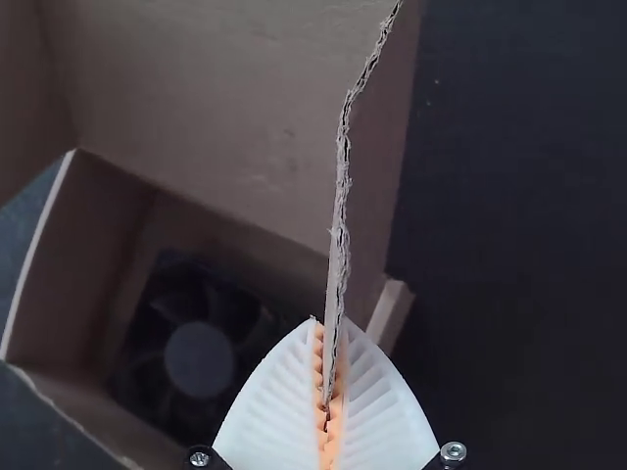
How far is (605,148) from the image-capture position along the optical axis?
0.274m

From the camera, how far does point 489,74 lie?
0.298 metres

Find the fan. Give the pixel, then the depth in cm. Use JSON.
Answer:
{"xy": [195, 353], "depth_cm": 27.4}

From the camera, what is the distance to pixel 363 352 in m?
0.132

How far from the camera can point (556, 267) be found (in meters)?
0.269

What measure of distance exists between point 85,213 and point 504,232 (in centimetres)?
22.7

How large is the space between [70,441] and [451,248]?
0.280m

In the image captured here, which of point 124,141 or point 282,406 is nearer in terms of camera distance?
point 282,406

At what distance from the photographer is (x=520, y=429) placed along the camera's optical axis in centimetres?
25.7

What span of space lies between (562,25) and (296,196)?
0.744 feet

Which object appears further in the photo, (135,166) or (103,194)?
(103,194)

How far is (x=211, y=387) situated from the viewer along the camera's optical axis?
270mm

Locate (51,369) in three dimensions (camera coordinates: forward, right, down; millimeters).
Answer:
(265, -154, 70)

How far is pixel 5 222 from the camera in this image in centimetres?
36.1

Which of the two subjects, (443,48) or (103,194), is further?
(443,48)

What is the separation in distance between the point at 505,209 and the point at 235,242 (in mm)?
154

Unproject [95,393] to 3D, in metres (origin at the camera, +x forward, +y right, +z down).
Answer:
(0.274, -0.129, 0.084)

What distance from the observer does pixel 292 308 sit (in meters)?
0.295
